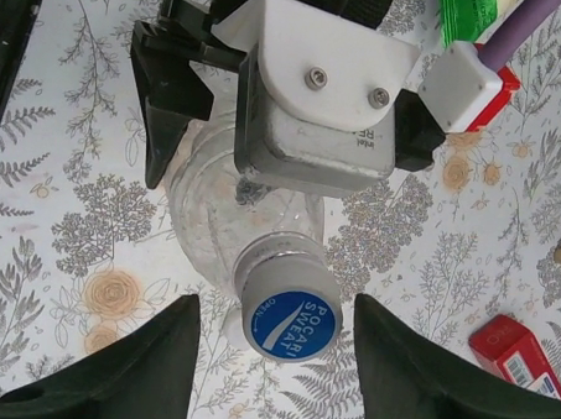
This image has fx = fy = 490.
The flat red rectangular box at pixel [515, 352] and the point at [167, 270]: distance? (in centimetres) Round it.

Around 33 centimetres.

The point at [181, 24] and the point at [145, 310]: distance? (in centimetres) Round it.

Around 24 centimetres.

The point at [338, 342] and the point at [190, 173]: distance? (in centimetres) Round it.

Around 30 centimetres.

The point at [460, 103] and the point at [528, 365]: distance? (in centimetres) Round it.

Around 42 centimetres.

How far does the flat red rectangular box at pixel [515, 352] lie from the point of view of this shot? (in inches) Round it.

That's 18 inches.

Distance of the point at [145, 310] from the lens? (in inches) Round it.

That's 15 inches.

